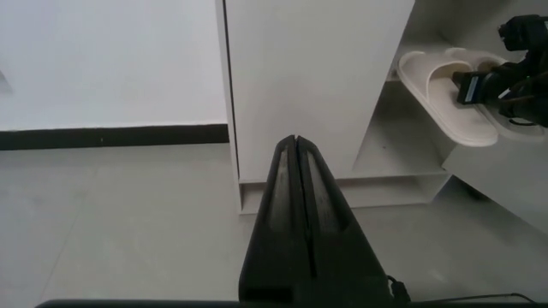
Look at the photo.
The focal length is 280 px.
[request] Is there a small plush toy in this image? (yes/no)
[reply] no
